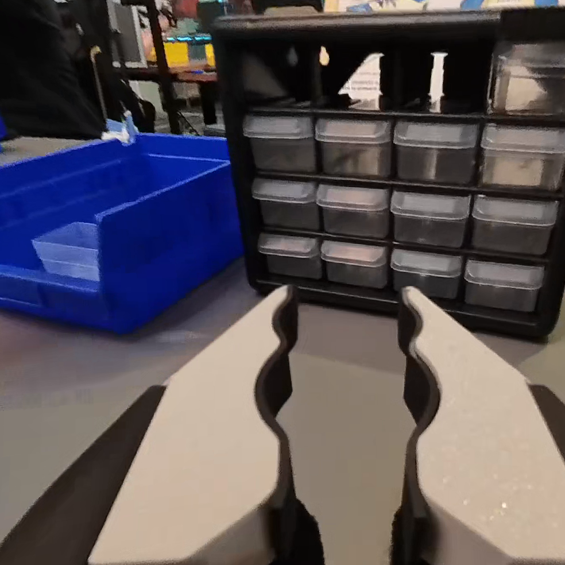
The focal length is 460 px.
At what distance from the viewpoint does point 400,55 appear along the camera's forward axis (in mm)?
316

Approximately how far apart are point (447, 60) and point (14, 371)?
1.277 feet

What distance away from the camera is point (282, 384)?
0.106 m

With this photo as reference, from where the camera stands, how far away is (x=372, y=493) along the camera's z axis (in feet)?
0.753

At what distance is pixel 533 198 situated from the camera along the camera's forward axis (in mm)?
303

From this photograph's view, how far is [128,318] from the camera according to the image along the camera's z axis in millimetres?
393

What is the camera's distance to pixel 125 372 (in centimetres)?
35.5

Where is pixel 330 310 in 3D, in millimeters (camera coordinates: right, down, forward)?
(46, 28, 408)

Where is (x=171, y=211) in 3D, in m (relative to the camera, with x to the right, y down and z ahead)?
(-0.087, -0.055, 0.414)

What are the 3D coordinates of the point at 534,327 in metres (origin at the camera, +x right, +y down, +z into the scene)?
(0.193, 0.035, 0.324)

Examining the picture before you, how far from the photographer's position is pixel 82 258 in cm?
47.8

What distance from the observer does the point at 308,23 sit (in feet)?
1.061

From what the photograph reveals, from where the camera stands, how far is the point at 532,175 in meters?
0.299
